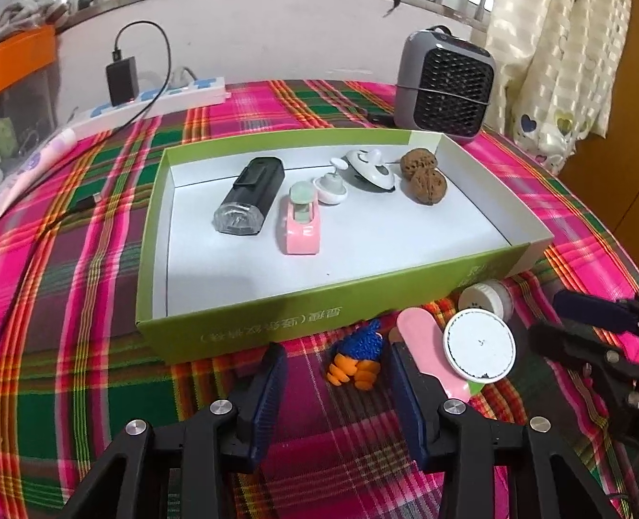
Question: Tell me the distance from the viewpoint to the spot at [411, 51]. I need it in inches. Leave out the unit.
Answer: 9.4

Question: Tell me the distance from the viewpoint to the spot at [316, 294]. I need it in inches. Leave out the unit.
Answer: 4.3

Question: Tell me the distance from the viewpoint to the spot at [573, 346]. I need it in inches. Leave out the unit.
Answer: 3.6

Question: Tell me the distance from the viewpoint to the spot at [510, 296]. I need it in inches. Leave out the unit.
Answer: 5.1

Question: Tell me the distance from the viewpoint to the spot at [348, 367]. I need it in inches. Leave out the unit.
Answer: 4.5

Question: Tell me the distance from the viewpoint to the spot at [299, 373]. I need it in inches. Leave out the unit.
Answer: 4.8

